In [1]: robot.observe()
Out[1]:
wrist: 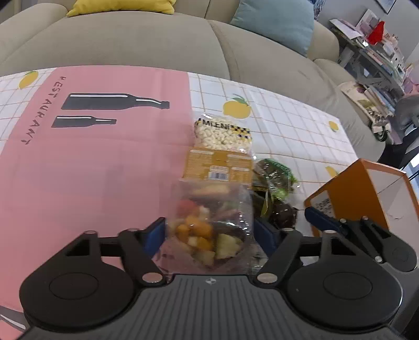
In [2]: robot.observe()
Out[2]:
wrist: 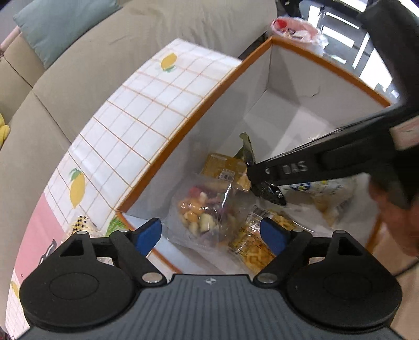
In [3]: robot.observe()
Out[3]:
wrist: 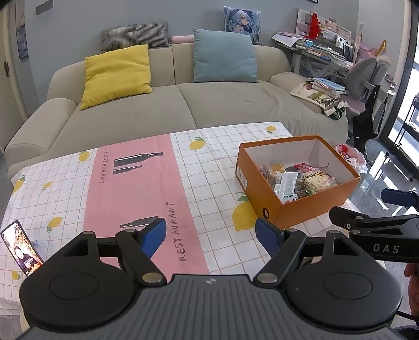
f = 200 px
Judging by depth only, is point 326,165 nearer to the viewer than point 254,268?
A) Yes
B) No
B
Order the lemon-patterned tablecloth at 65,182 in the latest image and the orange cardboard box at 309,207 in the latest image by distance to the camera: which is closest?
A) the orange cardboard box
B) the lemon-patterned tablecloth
A
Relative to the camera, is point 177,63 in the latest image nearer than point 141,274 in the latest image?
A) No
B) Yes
A
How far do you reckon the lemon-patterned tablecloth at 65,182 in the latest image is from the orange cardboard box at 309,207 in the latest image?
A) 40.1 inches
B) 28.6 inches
B
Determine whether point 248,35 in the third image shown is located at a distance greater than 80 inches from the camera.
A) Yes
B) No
B
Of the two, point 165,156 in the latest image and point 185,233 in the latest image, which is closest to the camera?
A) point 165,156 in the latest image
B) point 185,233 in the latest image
B
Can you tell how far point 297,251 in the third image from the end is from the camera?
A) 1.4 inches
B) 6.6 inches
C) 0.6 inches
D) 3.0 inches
D
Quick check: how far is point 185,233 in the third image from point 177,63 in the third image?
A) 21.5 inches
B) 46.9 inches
B
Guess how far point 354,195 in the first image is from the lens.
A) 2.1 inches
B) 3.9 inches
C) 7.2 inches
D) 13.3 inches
C
